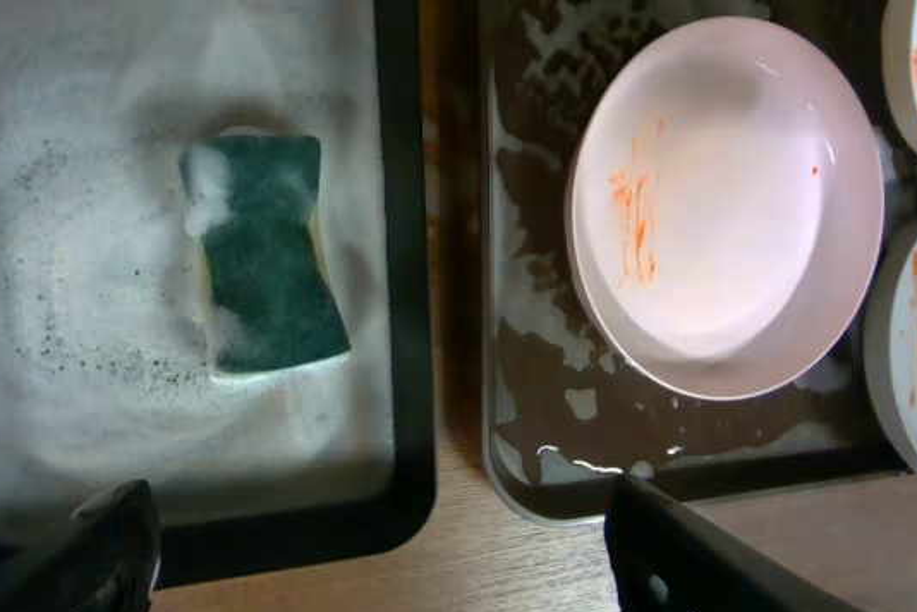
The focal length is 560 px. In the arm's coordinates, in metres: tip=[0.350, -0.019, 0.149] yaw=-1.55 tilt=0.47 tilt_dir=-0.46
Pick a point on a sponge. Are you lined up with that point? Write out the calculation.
Sponge: pixel (272, 318)
Going straight down, the gripper lands at: (305, 372)
Error right in the image ≈ -0.014 m
Error up in the image ≈ 0.025 m
Image right, in the arm's axes = (cos(yaw), sin(yaw)) = (cos(-1.55), sin(-1.55)) = (0.021, -1.000)
Image up, in the arm's axes = (-sin(yaw), cos(yaw)) = (1.000, 0.021)
Move = error right × image right + error up × image up = -0.014 × (0.021, -1.000) + 0.025 × (1.000, 0.021) = (0.025, 0.015) m
Goal = tip + move = (0.350, -0.019) + (0.025, 0.015) = (0.375, -0.004) m
Distance to move = √(0.025² + 0.015²) = 0.029 m
Lined up (within 0.02 m)? 0.029 ≥ 0.02, so no
